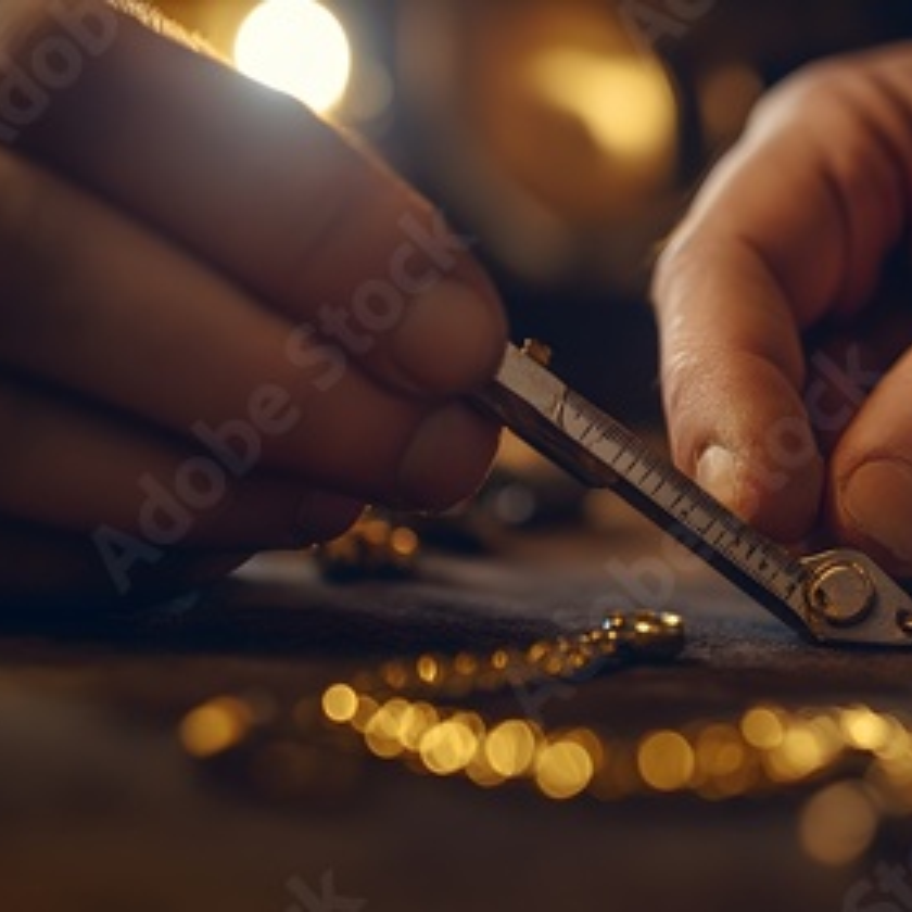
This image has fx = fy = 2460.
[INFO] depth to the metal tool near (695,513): 40.8 centimetres.
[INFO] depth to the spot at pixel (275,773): 31.7 centimetres.
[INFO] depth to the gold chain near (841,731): 33.6 centimetres.
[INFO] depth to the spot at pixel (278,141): 38.1 centimetres.
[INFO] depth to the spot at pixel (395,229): 38.4 centimetres.
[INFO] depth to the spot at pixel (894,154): 55.5 centimetres.
